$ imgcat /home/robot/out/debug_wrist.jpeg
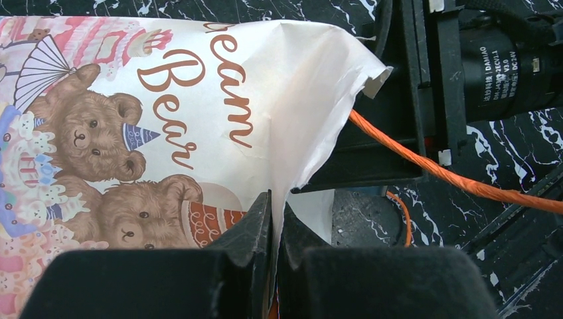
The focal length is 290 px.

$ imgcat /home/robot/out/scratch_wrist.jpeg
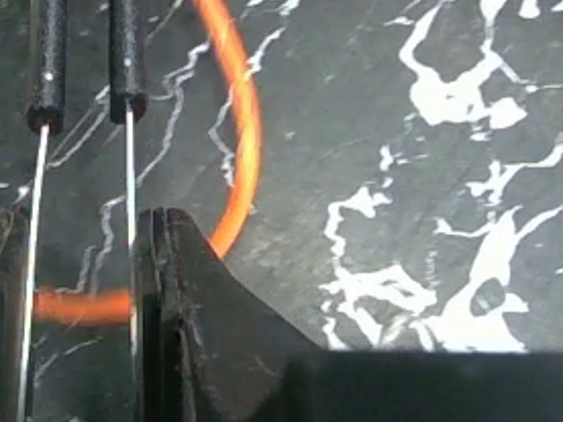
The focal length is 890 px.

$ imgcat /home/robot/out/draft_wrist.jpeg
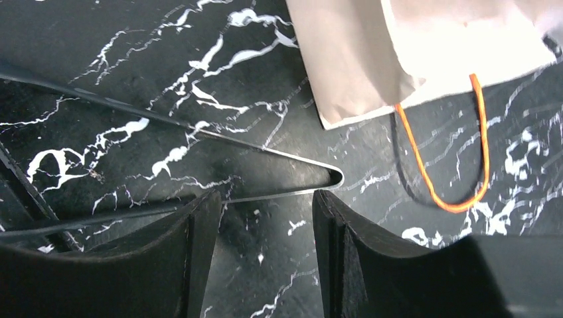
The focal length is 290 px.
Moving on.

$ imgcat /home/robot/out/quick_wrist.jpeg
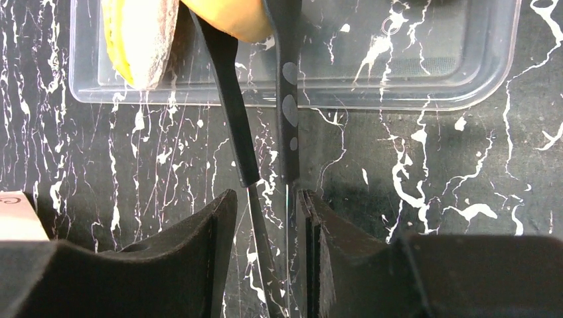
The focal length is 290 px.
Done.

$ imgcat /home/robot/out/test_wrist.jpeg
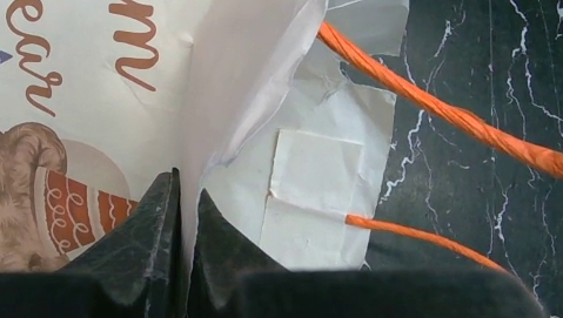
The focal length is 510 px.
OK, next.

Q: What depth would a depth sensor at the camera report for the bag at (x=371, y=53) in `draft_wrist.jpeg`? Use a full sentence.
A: Looking through the camera, the bag at (x=371, y=53) in `draft_wrist.jpeg` is about 16.4 centimetres away.
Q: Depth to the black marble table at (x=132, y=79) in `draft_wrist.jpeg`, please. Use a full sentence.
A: The black marble table at (x=132, y=79) in `draft_wrist.jpeg` is at a depth of 20.0 centimetres.
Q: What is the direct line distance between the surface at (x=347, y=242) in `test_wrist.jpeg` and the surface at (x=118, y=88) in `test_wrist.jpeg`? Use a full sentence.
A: Between the surface at (x=347, y=242) in `test_wrist.jpeg` and the surface at (x=118, y=88) in `test_wrist.jpeg`, the distance is 18.8 centimetres.
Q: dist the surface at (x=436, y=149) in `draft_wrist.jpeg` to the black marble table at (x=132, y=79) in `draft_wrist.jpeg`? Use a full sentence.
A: distance from the surface at (x=436, y=149) in `draft_wrist.jpeg` to the black marble table at (x=132, y=79) in `draft_wrist.jpeg` is roughly 23.8 centimetres
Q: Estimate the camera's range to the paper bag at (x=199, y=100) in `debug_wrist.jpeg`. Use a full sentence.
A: The depth of the paper bag at (x=199, y=100) in `debug_wrist.jpeg` is 14.0 centimetres.
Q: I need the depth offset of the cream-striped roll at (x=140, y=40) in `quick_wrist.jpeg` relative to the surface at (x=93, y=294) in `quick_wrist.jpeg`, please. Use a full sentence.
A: The difference in camera distance, the cream-striped roll at (x=140, y=40) in `quick_wrist.jpeg` minus the surface at (x=93, y=294) in `quick_wrist.jpeg`, is 16.6 centimetres.
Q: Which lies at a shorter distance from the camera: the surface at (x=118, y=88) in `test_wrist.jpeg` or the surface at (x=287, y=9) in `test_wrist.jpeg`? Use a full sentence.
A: Of the two, the surface at (x=118, y=88) in `test_wrist.jpeg` and the surface at (x=287, y=9) in `test_wrist.jpeg`, the one nearest the camera is the surface at (x=287, y=9) in `test_wrist.jpeg`.
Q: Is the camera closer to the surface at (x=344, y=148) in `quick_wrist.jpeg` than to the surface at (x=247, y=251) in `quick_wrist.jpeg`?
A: yes
